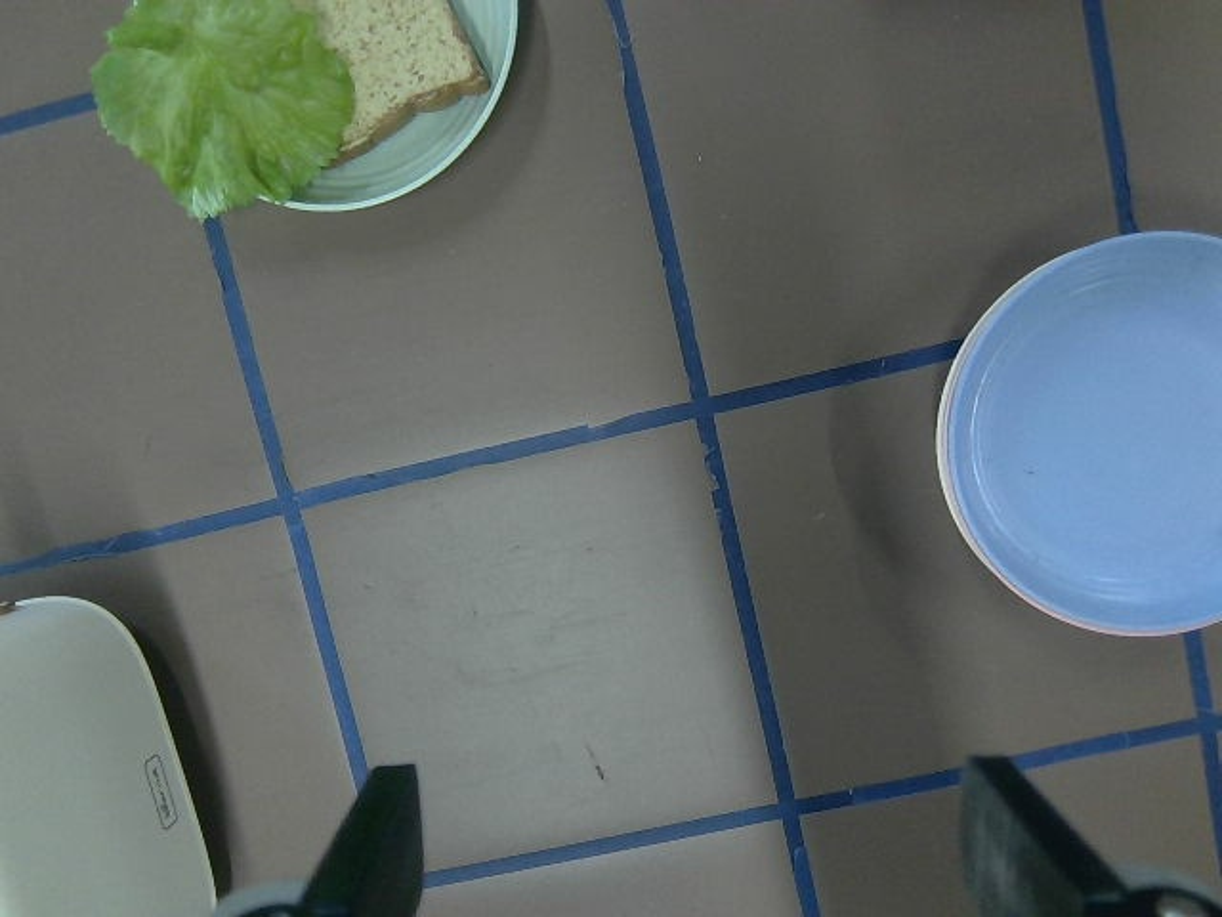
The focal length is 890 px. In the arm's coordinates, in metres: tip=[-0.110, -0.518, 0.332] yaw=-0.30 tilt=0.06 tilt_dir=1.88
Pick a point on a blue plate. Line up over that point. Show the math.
Blue plate: at (1098, 461)
Where the gripper would land: (663, 523)
Error right in the picture ≈ 0.238 m
Error up in the picture ≈ 0.032 m
Picture right, in the arm's axes = (cos(yaw), sin(yaw)) = (cos(-0.30), sin(-0.30)) = (0.955, -0.296)
Picture up, in the arm's axes = (-sin(yaw), cos(yaw)) = (0.296, 0.955)
Move = error right * picture right + error up * picture up = 0.238 * (0.955, -0.296) + 0.032 * (0.296, 0.955) = (0.237, -0.040) m
New position = tip + move = (-0.110, -0.518) + (0.237, -0.040) = (0.127, -0.558) m
Length of the move = sqrt(0.237^2 + (-0.040)^2) = 0.240 m
Lined up before moving (within 0.02 m)? 0.240 >= 0.02, so no
